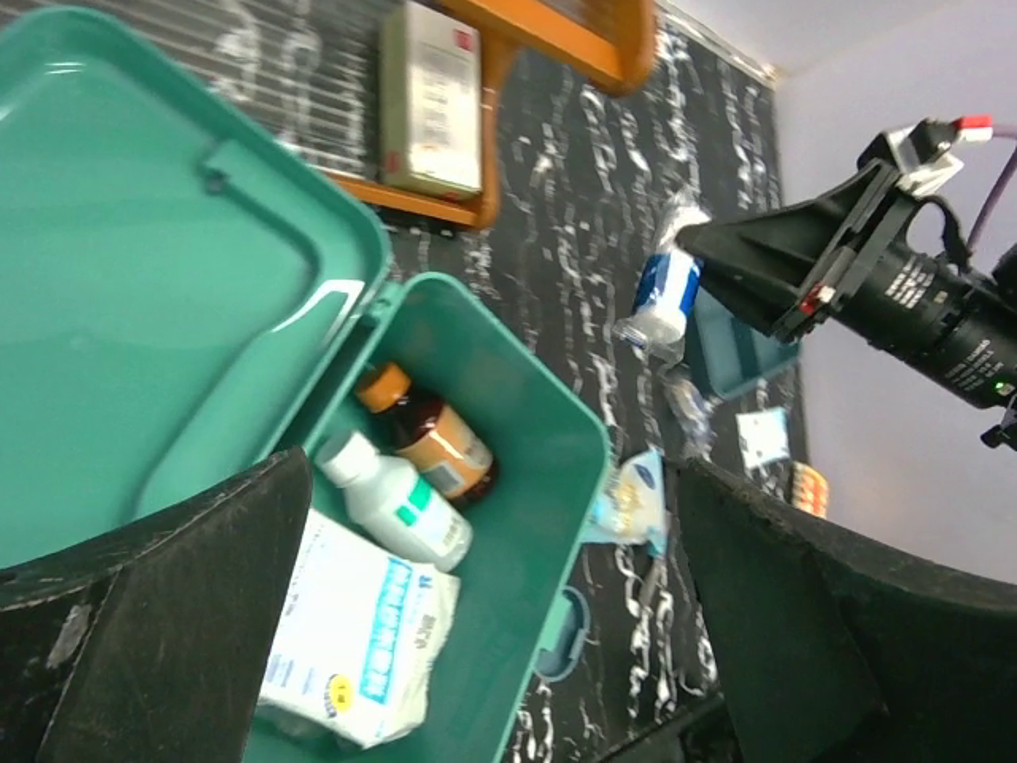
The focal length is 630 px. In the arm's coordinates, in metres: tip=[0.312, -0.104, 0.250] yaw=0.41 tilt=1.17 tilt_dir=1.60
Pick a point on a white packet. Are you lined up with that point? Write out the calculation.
White packet: at (366, 623)
Where the gripper would land, going straight down: (195, 472)
Error right in the picture ≈ 0.074 m
Error up in the picture ≈ -0.077 m
Picture right, in the arm's axes = (cos(yaw), sin(yaw)) = (cos(0.41), sin(0.41)) = (0.917, 0.399)
Picture up, in the arm's axes = (-sin(yaw), cos(yaw)) = (-0.399, 0.917)
Move = error right · picture right + error up · picture up = 0.074 · (0.917, 0.399) + (-0.077) · (-0.399, 0.917) = (0.099, -0.041) m
Target = tip + move = (0.312, -0.104) + (0.099, -0.041) = (0.411, -0.145) m
Distance to move = √(0.099² + (-0.041)²) = 0.107 m
Lined up (within 0.02 m)? 0.107 ≥ 0.02, so no
